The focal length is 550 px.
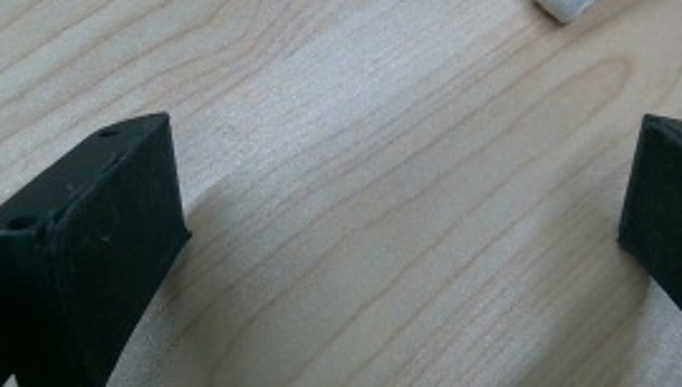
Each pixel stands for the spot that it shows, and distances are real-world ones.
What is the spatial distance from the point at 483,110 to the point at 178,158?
6.6 cm

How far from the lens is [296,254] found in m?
0.110

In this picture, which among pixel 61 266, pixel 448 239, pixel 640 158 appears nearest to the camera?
pixel 61 266

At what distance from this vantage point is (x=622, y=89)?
119 mm

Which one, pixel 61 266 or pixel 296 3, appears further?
pixel 296 3

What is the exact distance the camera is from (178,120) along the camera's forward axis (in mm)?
119

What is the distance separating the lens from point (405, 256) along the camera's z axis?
109 millimetres

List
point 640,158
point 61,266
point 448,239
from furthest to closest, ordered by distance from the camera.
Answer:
point 448,239 > point 640,158 > point 61,266

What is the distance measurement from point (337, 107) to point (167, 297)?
0.169 feet

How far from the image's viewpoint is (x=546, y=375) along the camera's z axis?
10.2cm

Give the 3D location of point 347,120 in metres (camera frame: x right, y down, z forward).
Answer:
(0.002, -0.016, 0.118)

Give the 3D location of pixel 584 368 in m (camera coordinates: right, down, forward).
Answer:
(0.046, 0.033, 0.102)

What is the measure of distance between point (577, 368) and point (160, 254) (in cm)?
7.8

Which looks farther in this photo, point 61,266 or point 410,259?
point 410,259

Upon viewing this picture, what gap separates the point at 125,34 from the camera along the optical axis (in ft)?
0.411

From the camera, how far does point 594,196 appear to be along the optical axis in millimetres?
112

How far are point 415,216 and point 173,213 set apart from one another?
0.047 m

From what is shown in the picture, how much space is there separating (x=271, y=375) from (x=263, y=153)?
1.74 inches

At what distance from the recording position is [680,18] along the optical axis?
12.3 cm

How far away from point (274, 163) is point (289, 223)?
0.014 m

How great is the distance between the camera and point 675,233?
8.2 cm

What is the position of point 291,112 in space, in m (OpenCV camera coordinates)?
(-0.011, -0.018, 0.119)
